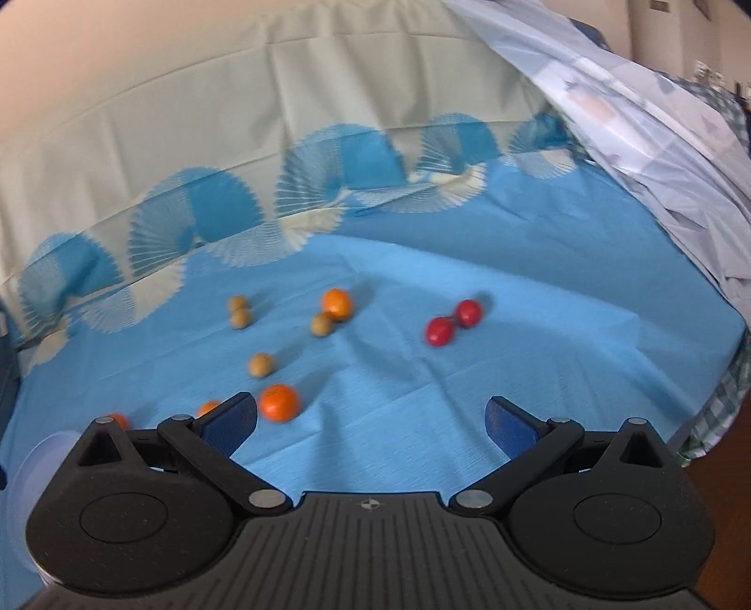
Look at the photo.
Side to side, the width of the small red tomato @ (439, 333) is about 31 mm.
